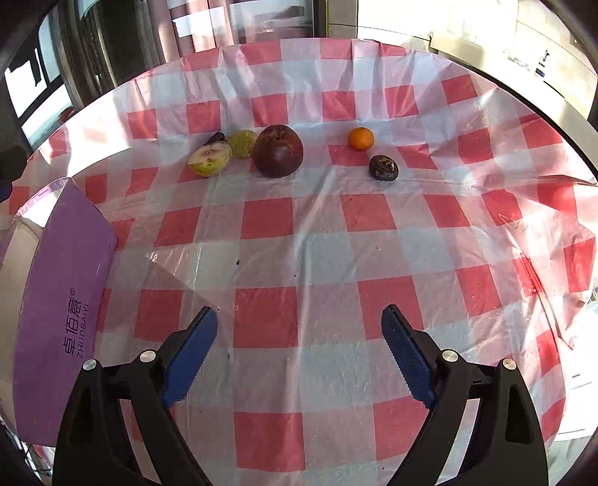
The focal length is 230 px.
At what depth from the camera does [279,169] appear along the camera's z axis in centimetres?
26.5

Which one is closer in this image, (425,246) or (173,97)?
(425,246)

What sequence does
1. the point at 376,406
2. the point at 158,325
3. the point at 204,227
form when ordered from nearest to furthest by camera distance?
the point at 376,406, the point at 158,325, the point at 204,227

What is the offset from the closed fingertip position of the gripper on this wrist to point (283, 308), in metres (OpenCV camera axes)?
(-0.016, 0.016, 0.068)

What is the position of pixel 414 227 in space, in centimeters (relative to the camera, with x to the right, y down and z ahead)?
(13.0, -2.4, 23.8)

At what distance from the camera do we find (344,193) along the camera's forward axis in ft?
0.882

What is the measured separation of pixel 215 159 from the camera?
26.8cm

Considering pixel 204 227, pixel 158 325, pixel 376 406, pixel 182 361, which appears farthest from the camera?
pixel 204 227

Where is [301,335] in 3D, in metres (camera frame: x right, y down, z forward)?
(0.001, 0.073, 0.183)

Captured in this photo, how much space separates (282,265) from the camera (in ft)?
0.722

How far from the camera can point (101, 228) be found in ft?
0.692

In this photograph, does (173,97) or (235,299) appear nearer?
(235,299)

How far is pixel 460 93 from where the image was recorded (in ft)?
0.750

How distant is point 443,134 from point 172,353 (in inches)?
16.08

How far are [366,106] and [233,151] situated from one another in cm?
22.5

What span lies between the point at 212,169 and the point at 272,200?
3.72 inches

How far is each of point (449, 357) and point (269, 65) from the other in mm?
377

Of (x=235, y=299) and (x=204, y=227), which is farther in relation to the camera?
(x=204, y=227)

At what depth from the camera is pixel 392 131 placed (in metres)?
0.326

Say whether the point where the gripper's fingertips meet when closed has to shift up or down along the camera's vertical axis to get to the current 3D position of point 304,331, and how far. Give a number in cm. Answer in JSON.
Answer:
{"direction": "down", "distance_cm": 3.3}

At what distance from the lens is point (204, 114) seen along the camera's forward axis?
11.75 inches

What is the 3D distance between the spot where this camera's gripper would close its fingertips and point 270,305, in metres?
0.076

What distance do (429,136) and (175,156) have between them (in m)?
0.424

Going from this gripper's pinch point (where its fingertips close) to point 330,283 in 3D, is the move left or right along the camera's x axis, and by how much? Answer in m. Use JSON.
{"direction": "right", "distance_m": 0.026}

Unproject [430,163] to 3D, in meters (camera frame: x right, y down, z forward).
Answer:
(0.205, -0.134, 0.304)

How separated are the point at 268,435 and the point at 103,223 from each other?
30.0 cm

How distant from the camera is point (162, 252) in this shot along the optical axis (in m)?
0.234
